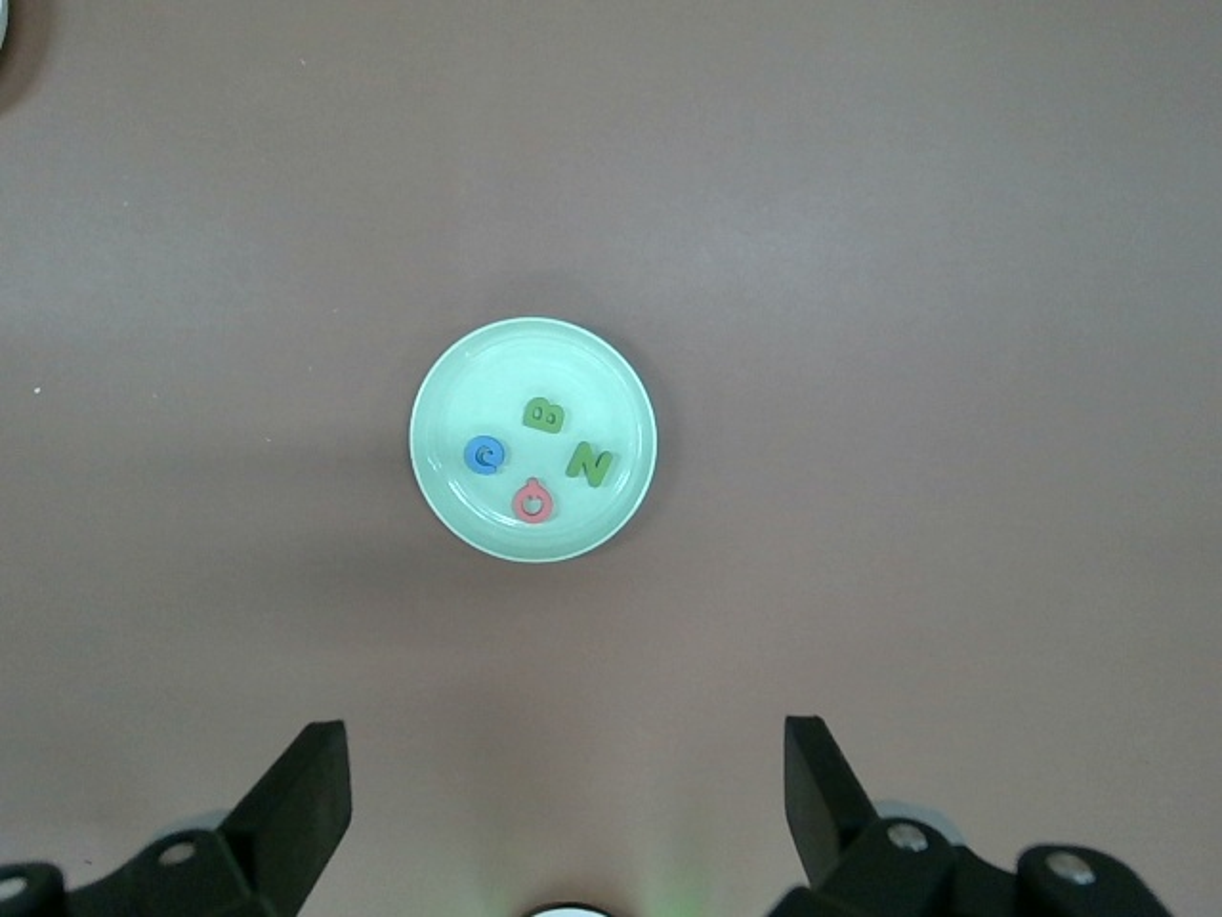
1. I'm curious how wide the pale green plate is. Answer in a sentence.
In reality, the pale green plate is 0.200 m wide.
